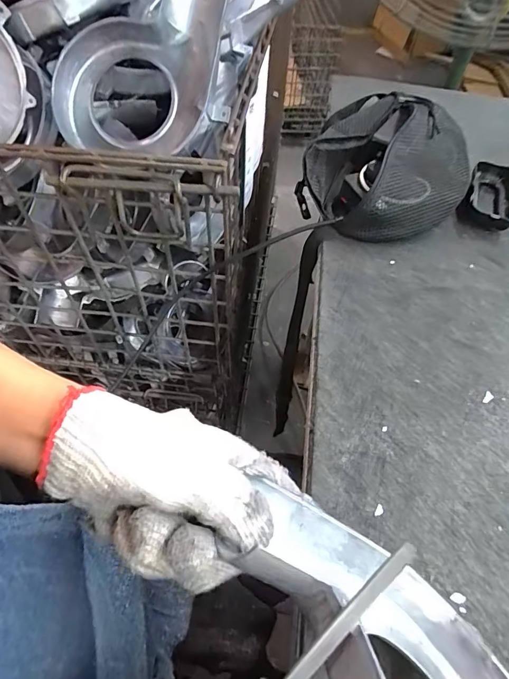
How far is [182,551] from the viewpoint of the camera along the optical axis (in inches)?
7.54

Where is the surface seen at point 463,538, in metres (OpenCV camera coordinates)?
(0.154, 0.146, 0.303)

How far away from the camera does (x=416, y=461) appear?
12.97 inches

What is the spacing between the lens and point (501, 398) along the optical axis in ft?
1.197

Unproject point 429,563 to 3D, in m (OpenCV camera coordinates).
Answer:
(0.124, 0.159, 0.293)

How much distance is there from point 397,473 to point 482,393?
0.117 m

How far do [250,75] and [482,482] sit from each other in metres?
0.486

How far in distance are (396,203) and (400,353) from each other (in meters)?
0.170

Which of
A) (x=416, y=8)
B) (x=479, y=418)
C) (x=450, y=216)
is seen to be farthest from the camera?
(x=416, y=8)

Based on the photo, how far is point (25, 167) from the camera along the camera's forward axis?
17.27 inches

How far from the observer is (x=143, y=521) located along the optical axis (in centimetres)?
19.5

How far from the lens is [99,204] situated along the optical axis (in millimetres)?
434

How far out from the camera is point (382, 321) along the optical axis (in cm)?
40.3

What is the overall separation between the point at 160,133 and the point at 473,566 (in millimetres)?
462

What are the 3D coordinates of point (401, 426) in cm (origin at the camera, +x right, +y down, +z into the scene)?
(12.3, 7.3, 34.4)

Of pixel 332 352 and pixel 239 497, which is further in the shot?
pixel 332 352

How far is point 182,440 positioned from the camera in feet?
0.732

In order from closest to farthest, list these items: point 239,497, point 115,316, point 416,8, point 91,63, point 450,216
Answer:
point 239,497, point 91,63, point 450,216, point 115,316, point 416,8

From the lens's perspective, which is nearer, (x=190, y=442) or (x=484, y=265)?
(x=190, y=442)

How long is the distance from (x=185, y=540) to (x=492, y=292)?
398 millimetres

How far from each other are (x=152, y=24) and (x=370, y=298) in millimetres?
337

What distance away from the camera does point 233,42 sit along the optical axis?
1.428 feet

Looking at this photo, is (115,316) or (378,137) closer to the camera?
(378,137)
